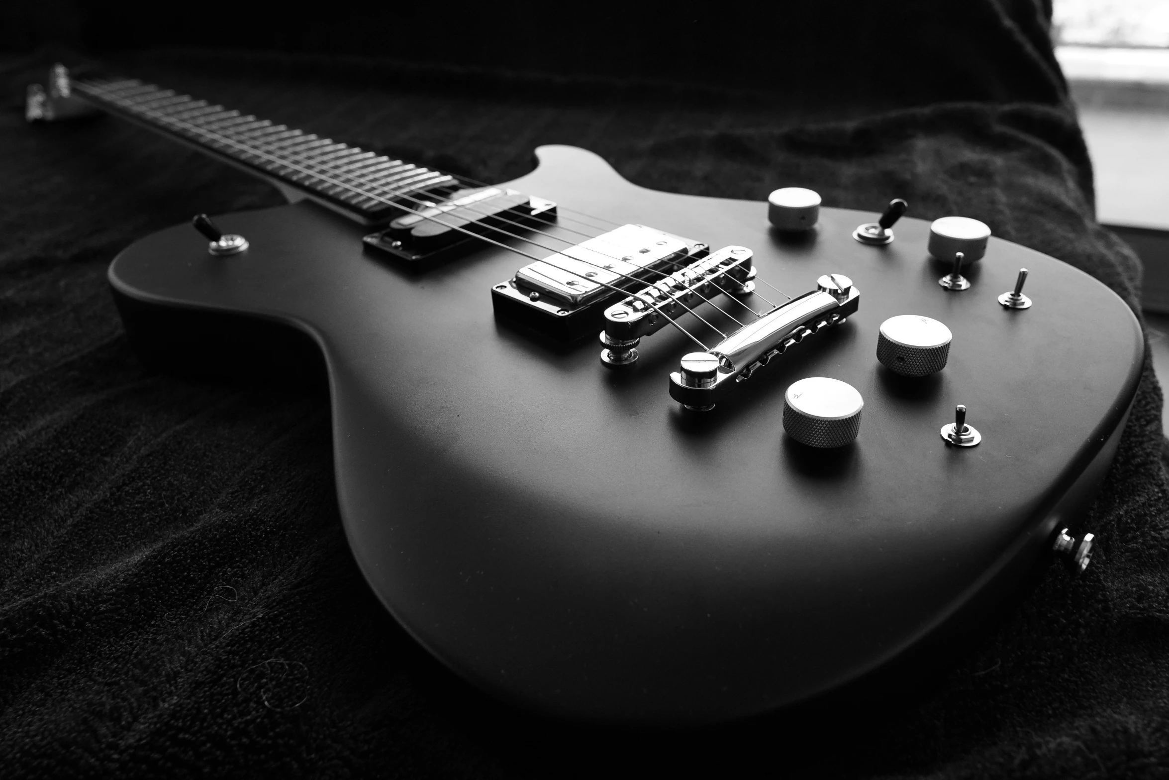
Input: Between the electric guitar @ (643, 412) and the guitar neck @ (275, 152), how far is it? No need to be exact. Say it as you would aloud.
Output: three hundred ninety millimetres
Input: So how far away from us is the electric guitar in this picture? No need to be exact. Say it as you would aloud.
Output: three hundred eighty-seven millimetres
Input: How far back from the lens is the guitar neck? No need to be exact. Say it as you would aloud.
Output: six hundred sixty-seven millimetres
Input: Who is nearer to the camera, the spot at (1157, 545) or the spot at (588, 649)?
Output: the spot at (588, 649)
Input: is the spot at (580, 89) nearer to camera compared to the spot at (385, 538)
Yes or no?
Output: no
